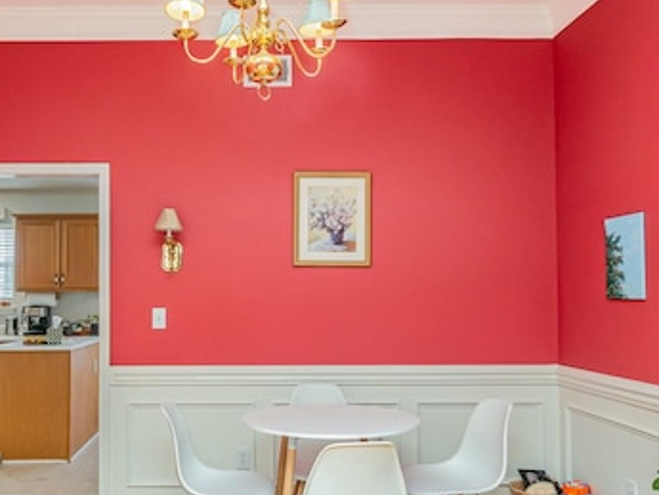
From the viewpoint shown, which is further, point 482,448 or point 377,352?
point 377,352

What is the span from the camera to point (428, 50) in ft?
13.2

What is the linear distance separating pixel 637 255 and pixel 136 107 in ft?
9.36

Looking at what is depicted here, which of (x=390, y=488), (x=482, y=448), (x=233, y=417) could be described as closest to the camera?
(x=390, y=488)

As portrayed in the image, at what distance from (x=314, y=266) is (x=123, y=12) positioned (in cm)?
192

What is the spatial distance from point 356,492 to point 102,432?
211 centimetres

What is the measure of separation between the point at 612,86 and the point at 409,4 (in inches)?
48.7

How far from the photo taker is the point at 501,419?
3050mm

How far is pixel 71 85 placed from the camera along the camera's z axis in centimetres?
373

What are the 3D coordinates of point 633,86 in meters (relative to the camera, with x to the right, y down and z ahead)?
(1.46, -0.78, 3.32)

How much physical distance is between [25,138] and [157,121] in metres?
0.82

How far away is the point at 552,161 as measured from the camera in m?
4.08

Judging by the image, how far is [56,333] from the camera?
5.16 metres

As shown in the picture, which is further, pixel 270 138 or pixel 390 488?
pixel 270 138

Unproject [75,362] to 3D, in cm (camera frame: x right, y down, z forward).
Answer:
(-212, 96, 497)

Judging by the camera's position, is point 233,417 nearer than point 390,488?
No

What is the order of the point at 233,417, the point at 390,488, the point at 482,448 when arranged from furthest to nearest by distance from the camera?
the point at 233,417, the point at 482,448, the point at 390,488

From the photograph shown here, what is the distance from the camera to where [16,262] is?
657cm

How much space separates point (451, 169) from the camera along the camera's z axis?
13.1 feet

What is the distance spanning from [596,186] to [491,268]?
742 millimetres

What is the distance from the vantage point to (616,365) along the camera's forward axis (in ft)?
11.2

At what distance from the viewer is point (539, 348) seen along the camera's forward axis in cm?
400

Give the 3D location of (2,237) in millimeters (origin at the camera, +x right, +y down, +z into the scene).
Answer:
(-3715, -112, 6748)
